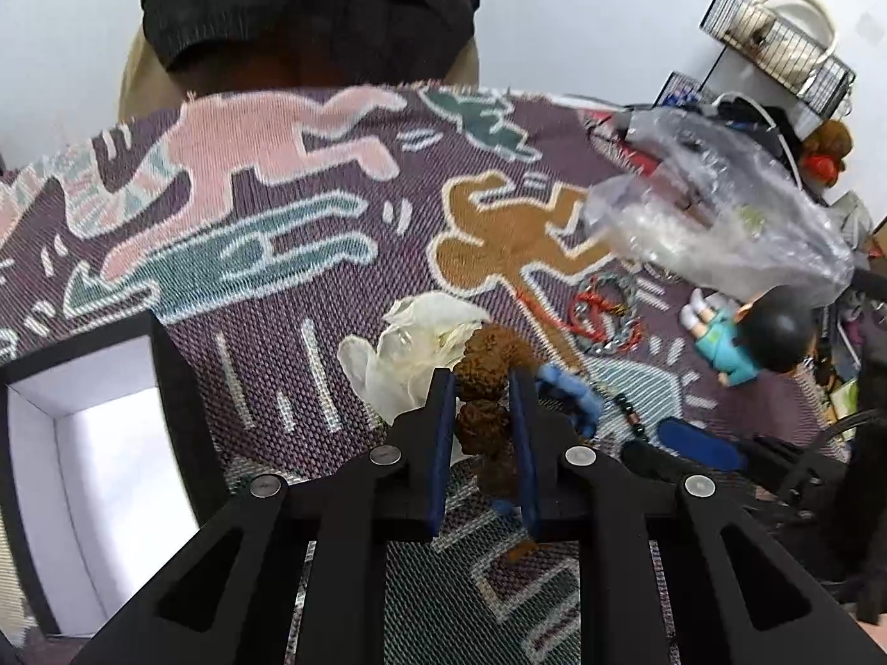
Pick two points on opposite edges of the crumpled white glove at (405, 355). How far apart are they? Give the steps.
Physical span ≈ 7.8 cm
Edge pixels: (355, 392), (476, 305)
Span in pixels = √((476 - 355)² + (392 - 305)²) = 149 px
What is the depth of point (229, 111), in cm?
25.0
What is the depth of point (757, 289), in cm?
25.9
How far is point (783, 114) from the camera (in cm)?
48.9
